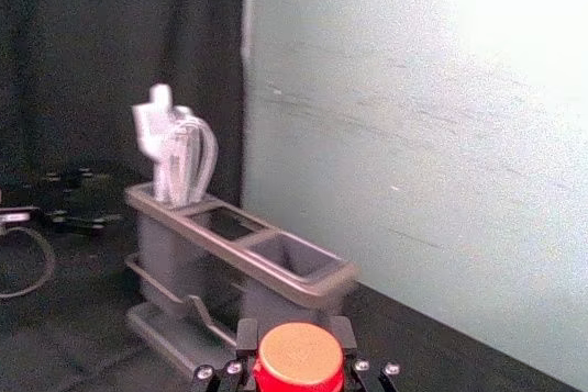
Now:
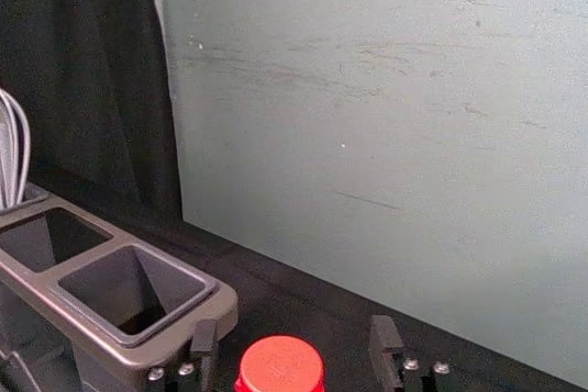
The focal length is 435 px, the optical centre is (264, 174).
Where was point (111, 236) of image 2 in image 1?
[265, 226]
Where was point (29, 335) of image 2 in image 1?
[182, 293]
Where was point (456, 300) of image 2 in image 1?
[483, 334]
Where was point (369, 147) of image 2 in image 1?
[417, 192]
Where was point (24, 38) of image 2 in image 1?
[138, 73]
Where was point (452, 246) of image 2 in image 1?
[483, 284]
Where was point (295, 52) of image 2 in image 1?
[360, 105]
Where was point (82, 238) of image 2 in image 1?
[240, 228]
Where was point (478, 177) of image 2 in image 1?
[511, 226]
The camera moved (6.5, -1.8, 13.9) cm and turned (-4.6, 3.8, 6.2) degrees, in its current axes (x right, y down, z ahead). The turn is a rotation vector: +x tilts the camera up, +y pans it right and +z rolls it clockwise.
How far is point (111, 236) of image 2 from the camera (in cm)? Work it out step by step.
Same point in image 1: (265, 226)
Lens distortion: small
Without the rotation = (265, 226) rotated by (4.6, -3.8, -6.2) degrees = (240, 192)
Disparity in x = 240 - 111 = 129 px
Pixels from centre = 240 - 264 = -24 px
Depth = (focal length × move right - pixels from centre × move ahead) / disparity = (435 × 6.5 - (-24) × 13.9) / 129 = (2827.5 - (-333.6)) / 129 = 3161.1 / 129 = 24.5 cm
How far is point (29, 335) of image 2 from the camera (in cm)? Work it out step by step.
Same point in image 1: (182, 293)
Lens distortion: small
Without the rotation = (182, 293) rotated by (4.6, -3.8, -6.2) degrees = (165, 267)
Disparity in x = 165 - 29 = 136 px
Pixels from centre = 165 - 264 = -99 px
Depth = (focal length × move right - pixels from centre × move ahead) / disparity = (435 × 6.5 - (-99) × 13.9) / 136 = (2827.5 - (-1376.1)) / 136 = 4203.6 / 136 = 30.9 cm
